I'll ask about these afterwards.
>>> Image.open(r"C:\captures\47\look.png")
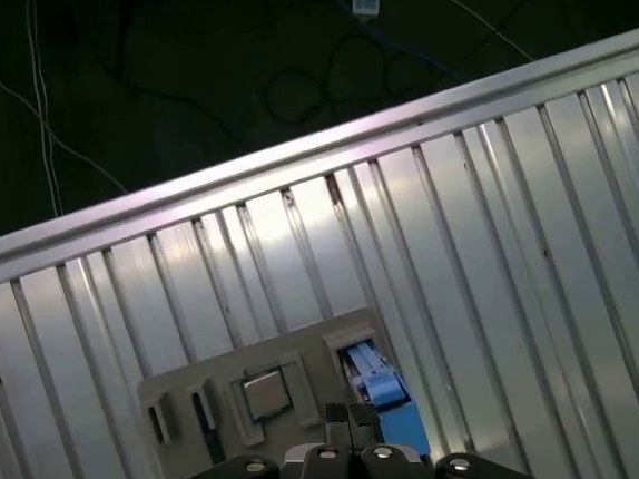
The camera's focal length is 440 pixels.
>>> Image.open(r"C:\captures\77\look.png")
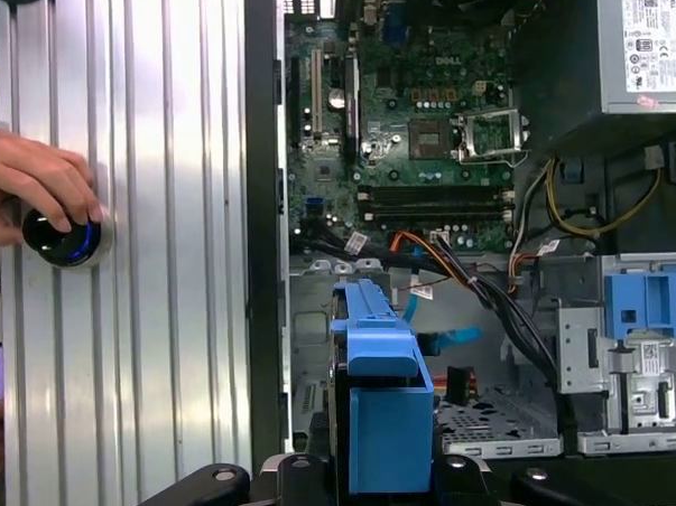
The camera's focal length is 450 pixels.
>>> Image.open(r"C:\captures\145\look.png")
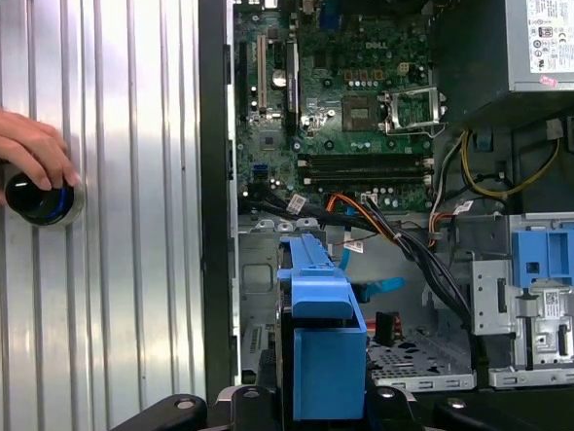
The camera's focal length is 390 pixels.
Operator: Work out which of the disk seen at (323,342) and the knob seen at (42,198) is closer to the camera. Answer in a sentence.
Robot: The nearer one is the disk.
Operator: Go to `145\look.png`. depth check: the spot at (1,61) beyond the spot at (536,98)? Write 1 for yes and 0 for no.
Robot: 1
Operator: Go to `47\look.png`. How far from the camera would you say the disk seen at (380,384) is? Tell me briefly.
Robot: Somewhere near 0.217 m.
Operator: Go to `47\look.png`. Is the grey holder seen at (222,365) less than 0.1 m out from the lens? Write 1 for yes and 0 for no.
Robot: 0
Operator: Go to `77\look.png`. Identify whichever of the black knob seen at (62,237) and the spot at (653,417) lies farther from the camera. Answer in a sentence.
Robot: The black knob seen at (62,237) is deeper.
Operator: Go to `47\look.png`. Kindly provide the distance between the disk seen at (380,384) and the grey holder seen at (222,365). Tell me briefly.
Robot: 0.183 m or so.
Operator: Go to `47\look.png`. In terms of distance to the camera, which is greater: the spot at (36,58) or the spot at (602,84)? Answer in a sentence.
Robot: The spot at (36,58) is further away.
